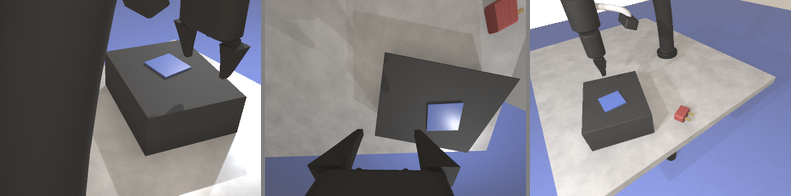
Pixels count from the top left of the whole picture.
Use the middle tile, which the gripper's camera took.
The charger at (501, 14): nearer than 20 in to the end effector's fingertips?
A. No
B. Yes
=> B
